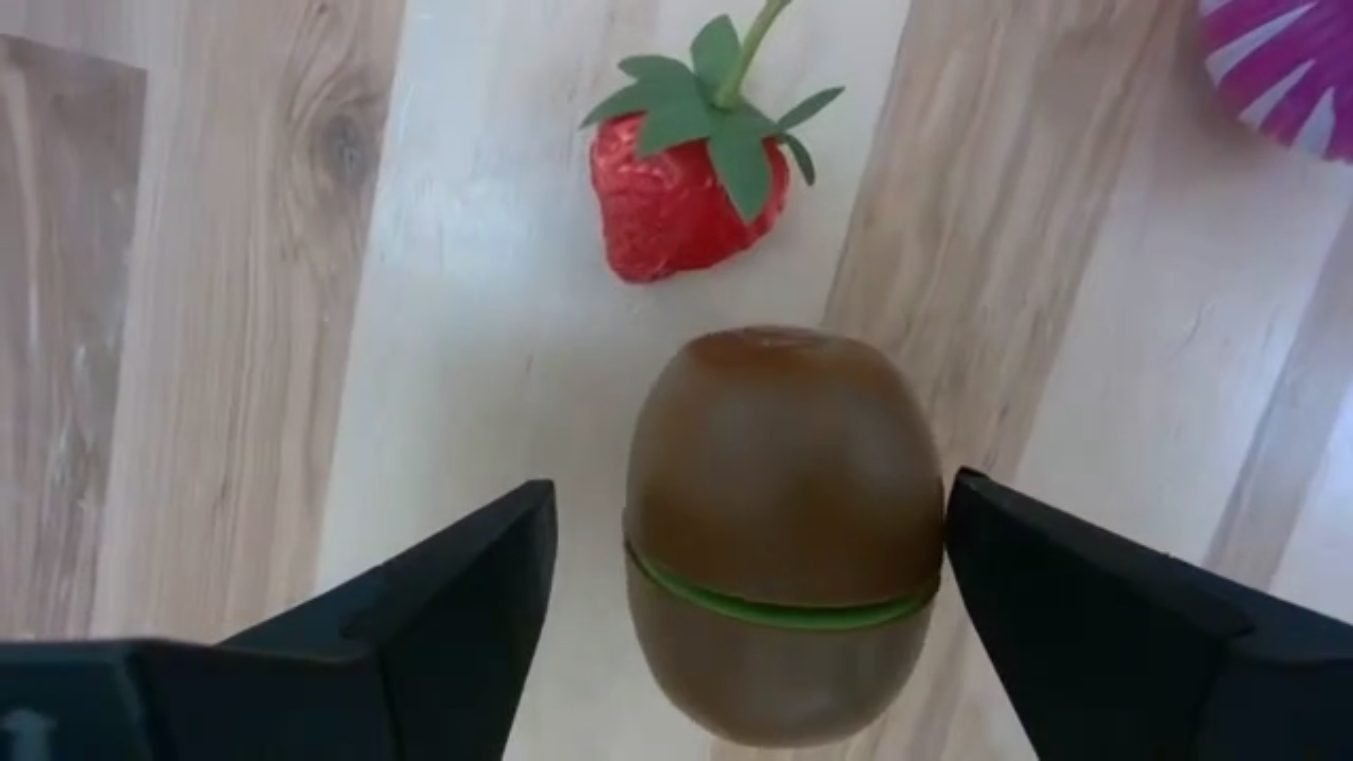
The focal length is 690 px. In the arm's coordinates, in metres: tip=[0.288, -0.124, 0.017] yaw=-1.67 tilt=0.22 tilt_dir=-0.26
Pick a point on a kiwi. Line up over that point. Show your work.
Kiwi: pixel (781, 531)
Where the gripper would land: (746, 507)
Offset right in the picture ~ 0.003 m
Offset up in the picture ~ 0.001 m
Picture right, in the arm's axes = (cos(yaw), sin(yaw)) = (cos(-1.67), sin(-1.67)) = (-0.099, -0.995)
Picture up, in the arm's axes = (-sin(yaw), cos(yaw)) = (0.995, -0.099)
Move = offset right * picture right + offset up * picture up = 0.003 * (-0.099, -0.995) + 0.001 * (0.995, -0.099) = (0.001, -0.003) m
Target = tip + move = (0.288, -0.124) + (0.001, -0.003) = (0.289, -0.127) m
Length of the move = sqrt(0.001**2 + (-0.003)**2) = 0.003 m
Lined up already (within 0.02 m)? 0.003 < 0.02, so yes
